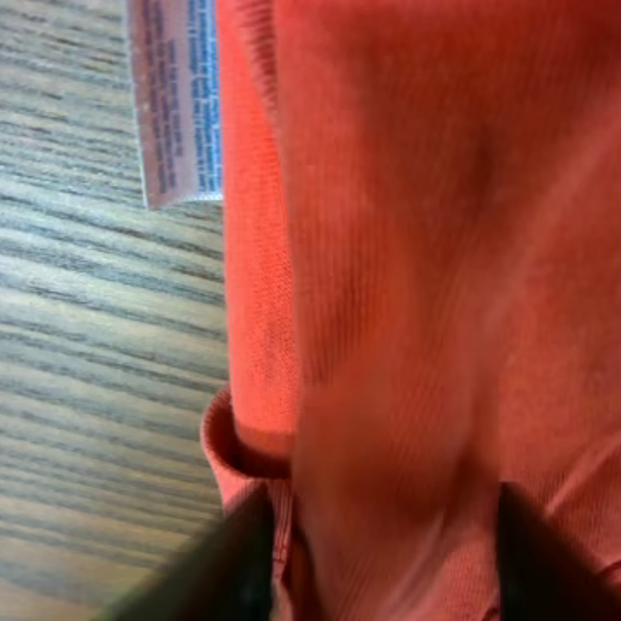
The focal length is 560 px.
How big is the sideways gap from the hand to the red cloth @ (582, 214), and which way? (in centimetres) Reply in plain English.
It comes to 3.4 centimetres to the right.
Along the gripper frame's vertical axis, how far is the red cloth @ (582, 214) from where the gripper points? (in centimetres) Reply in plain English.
Nudge it 4.5 centimetres up.
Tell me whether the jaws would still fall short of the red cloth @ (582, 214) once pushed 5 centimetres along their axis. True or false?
False.
